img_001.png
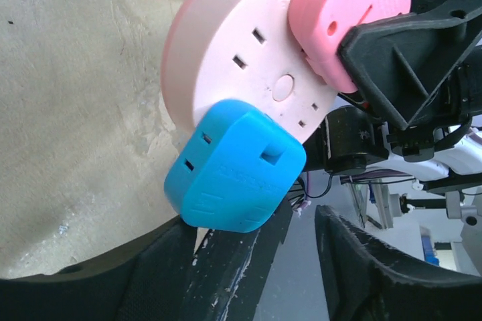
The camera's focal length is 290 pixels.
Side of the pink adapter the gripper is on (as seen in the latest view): left
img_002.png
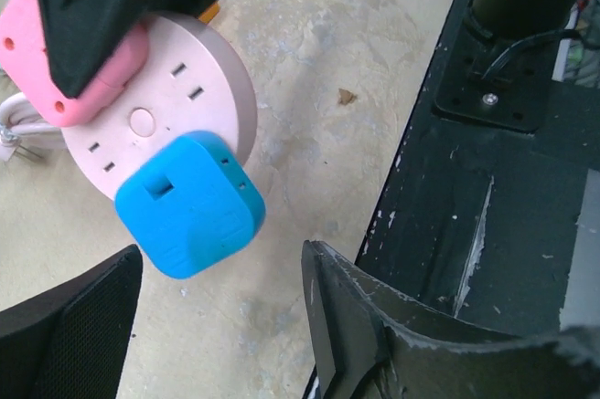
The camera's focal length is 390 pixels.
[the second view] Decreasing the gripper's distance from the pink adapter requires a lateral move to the left.
